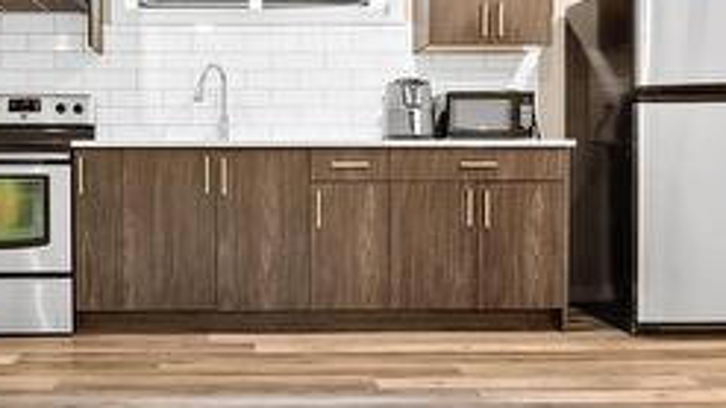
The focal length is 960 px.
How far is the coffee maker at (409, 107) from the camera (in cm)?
490.2
